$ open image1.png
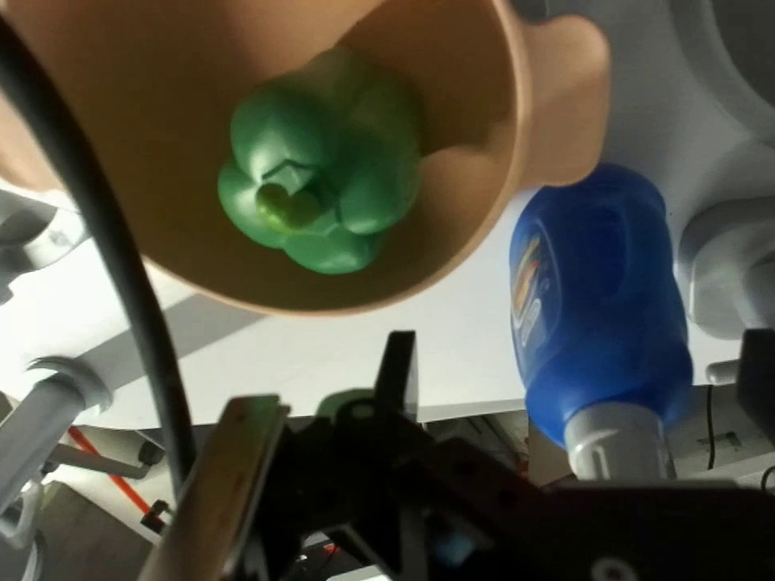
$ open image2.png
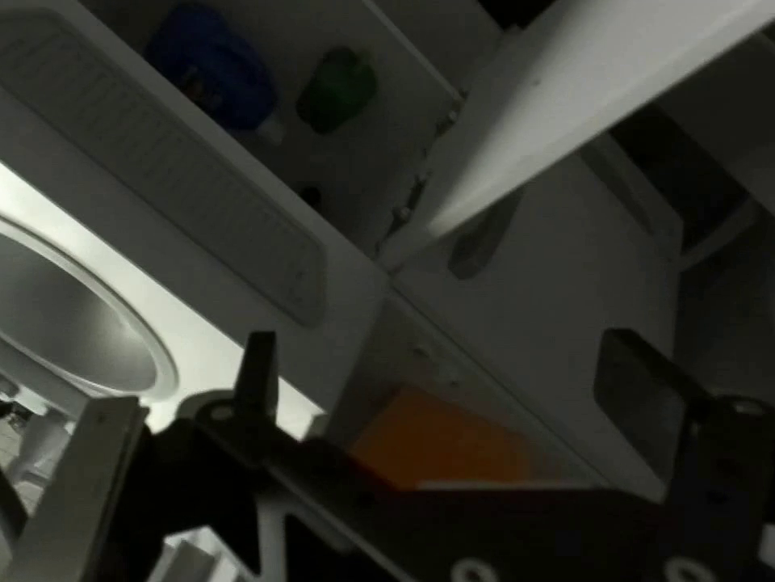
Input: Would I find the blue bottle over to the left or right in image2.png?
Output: left
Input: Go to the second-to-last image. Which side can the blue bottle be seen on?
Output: right
